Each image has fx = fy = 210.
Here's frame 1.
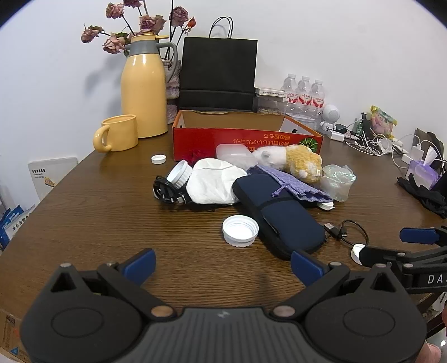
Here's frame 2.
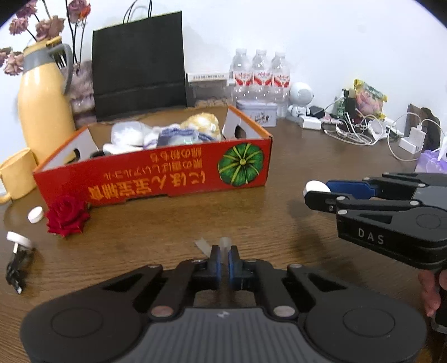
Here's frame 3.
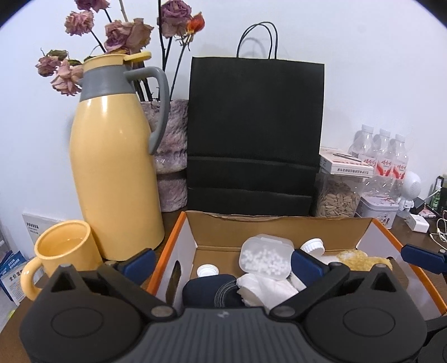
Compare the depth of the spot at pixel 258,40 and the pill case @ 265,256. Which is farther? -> spot at pixel 258,40
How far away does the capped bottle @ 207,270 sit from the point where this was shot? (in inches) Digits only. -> 10.7
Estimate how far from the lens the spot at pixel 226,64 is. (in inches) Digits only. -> 12.6
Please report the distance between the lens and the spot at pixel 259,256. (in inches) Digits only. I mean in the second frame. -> 7.3
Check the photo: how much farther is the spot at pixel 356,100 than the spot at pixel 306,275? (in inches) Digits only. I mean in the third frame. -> 11.1
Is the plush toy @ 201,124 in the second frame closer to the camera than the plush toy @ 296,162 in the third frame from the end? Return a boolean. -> true
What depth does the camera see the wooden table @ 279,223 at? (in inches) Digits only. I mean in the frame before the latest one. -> 8.8
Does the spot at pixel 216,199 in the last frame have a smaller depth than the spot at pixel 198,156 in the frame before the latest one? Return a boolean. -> false
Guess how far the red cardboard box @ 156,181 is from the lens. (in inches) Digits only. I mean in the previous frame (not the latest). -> 9.5
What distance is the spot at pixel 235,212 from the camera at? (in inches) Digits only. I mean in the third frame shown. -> 16.8
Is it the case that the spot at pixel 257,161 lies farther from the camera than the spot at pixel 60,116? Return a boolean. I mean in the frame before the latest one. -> false
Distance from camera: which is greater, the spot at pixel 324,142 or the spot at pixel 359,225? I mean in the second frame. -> spot at pixel 324,142
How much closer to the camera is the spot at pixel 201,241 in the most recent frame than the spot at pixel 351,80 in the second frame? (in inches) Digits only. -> 10.2
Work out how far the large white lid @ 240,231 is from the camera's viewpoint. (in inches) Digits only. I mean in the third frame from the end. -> 9.0
